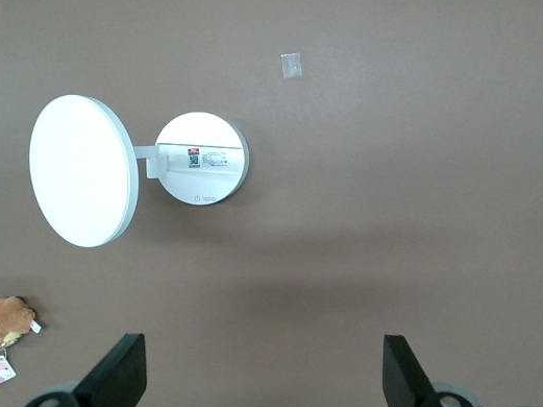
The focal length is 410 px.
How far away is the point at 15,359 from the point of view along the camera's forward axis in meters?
0.623

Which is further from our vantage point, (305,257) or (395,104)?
(305,257)

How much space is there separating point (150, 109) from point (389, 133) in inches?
12.49

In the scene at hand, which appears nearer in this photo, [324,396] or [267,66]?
[267,66]

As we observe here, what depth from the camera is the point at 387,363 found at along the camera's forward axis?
0.472 feet

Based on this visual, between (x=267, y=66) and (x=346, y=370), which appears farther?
(x=346, y=370)

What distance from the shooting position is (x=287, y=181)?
53.7cm

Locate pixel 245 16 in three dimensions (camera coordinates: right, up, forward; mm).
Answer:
(-33, 241, 513)

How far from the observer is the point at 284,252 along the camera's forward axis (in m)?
0.551

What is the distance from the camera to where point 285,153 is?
0.532 meters

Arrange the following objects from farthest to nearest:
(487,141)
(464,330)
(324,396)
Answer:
1. (324,396)
2. (464,330)
3. (487,141)

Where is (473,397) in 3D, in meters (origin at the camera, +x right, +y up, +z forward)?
(0.278, -0.266, 0.546)

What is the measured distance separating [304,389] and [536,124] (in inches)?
18.56

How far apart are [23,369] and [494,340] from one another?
680mm

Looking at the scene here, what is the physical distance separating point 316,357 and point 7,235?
473 millimetres

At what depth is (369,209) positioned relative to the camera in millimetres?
530

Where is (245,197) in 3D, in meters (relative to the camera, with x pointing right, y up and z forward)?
(-0.034, 0.008, 0.547)

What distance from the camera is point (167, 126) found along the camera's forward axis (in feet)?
1.686

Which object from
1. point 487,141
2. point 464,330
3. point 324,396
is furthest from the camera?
point 324,396

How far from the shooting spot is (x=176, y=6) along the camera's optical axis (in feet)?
1.710

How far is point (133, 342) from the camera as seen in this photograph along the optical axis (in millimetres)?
144

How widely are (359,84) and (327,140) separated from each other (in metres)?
0.082

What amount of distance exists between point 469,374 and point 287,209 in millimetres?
338
